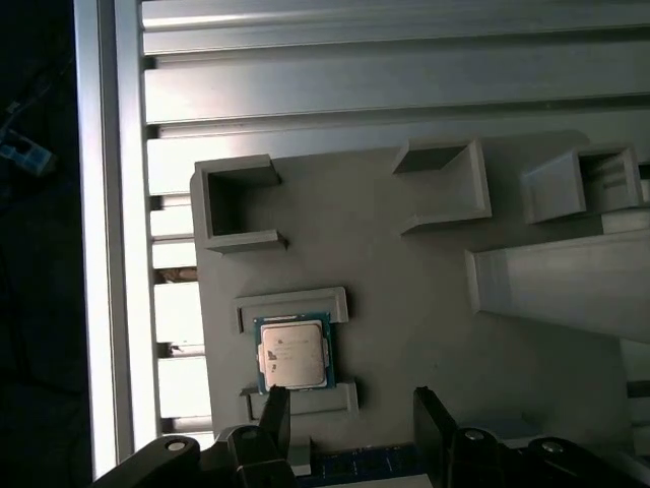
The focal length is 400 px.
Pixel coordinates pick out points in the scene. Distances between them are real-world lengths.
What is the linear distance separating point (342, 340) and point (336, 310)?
0.019 m

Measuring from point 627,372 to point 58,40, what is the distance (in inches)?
53.38

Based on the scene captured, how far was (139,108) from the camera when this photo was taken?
0.719ft

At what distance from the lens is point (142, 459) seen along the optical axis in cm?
9.2

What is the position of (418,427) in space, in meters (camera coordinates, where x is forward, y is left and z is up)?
(0.126, -0.030, -0.056)

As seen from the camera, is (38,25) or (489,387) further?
(38,25)

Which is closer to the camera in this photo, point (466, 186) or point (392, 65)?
point (466, 186)

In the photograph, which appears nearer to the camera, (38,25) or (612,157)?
(612,157)

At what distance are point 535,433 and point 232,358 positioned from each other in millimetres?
152

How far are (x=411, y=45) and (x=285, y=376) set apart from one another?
0.192 m

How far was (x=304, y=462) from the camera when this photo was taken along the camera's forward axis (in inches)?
7.35

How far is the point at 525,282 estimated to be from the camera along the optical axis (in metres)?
0.153

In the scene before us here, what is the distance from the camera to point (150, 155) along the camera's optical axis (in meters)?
0.219

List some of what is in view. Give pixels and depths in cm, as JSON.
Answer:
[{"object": "small flat square cpu", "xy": [294, 354], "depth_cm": 19.5}, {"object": "moulded plastic holder tray", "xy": [405, 296], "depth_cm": 21.0}]

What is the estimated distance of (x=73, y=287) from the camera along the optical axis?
1.007 m

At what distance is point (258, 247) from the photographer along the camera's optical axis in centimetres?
19.7

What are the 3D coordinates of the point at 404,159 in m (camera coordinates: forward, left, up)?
(0.188, -0.037, 0.042)

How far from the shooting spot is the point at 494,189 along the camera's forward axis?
21.4 cm
